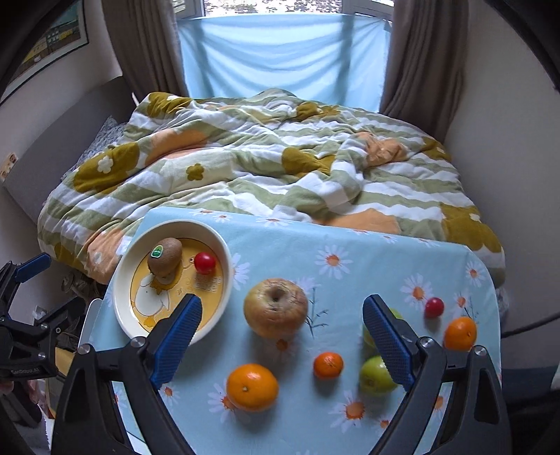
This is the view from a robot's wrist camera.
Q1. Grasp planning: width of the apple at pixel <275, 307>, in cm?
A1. Probably around 6.8 centimeters.

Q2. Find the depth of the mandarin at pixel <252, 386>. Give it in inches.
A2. Estimated at 7.1 inches.

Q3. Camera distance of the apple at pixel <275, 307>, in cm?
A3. I'd say 21.4 centimeters.

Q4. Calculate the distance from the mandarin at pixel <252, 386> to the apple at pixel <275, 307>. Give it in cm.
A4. I get 8.9 centimeters.

